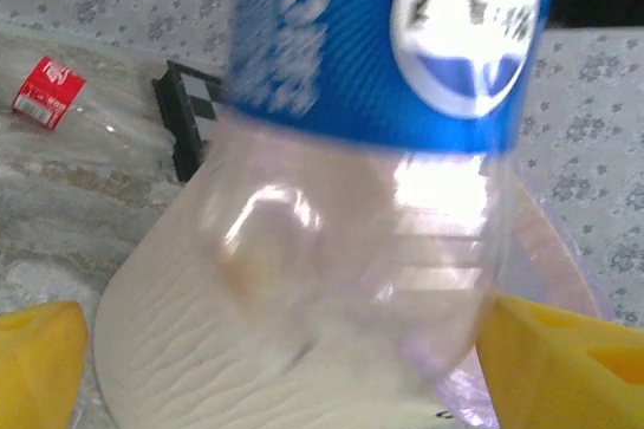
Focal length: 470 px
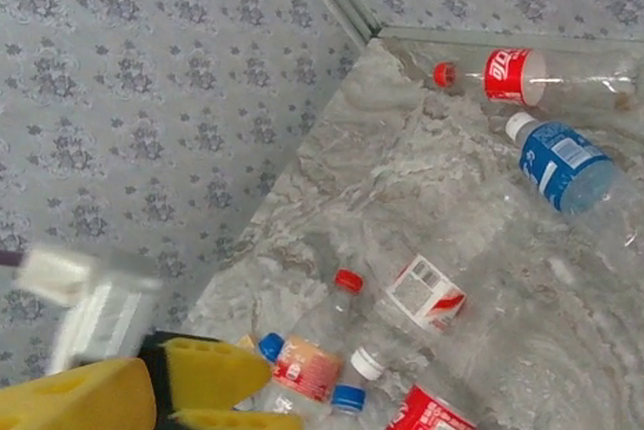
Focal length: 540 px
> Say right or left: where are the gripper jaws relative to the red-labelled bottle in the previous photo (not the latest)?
Right.
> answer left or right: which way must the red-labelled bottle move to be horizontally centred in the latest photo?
Left.
